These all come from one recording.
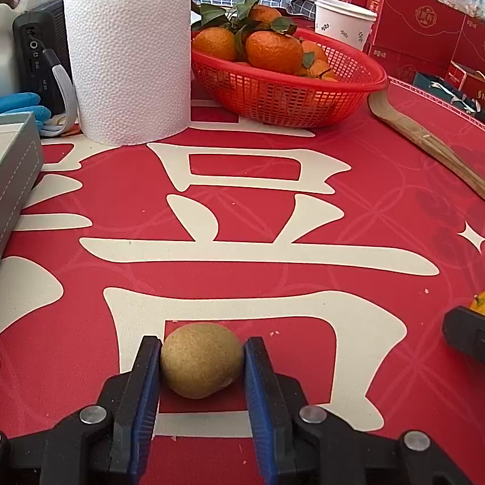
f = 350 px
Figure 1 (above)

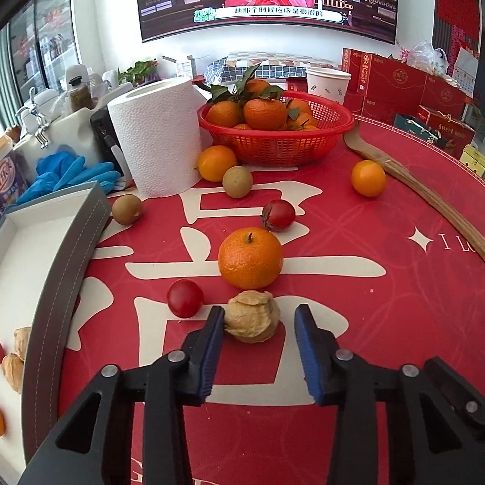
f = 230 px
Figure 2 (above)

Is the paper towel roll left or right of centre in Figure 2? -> Left.
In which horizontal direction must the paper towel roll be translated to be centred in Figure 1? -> Right.
